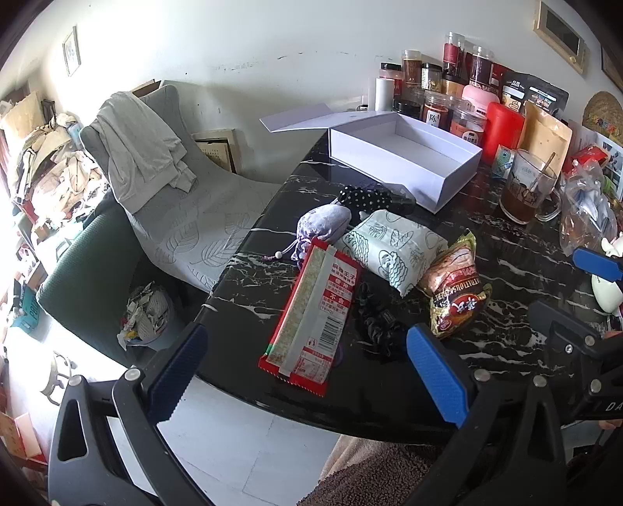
Quick check: width of the long red snack pack?
roughly 54 mm

If I'm looking through this camera, how far away is the long red snack pack?
roughly 178 mm

